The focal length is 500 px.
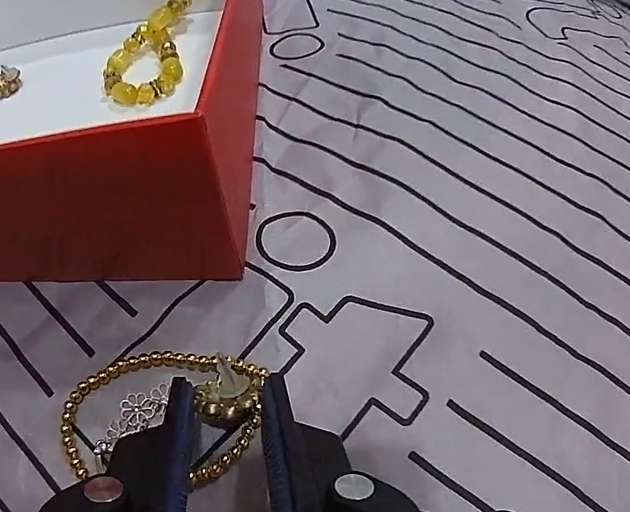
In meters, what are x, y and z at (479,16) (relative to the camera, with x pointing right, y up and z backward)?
(0.096, 0.132, -0.246)

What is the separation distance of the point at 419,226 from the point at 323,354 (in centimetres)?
5.6

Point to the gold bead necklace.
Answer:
(98, 398)

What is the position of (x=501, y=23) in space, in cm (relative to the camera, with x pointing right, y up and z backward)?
(10.8, 12.7, -24.3)

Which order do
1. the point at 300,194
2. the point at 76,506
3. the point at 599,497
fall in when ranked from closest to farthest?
the point at 76,506, the point at 599,497, the point at 300,194

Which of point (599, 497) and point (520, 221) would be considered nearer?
point (599, 497)

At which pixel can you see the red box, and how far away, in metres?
(34, 221), 0.127 metres

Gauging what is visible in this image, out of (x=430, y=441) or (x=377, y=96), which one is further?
(x=377, y=96)

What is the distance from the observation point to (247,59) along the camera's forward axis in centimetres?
17.1

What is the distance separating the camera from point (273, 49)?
229 millimetres

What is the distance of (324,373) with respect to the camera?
13.9cm

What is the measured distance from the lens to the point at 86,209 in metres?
0.124

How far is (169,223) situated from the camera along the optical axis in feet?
0.431

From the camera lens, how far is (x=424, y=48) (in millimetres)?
225

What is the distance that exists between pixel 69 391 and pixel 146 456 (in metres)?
0.065

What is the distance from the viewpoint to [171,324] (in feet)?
0.483

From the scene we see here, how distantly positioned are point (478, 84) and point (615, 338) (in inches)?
4.95

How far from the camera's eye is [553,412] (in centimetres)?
13.0
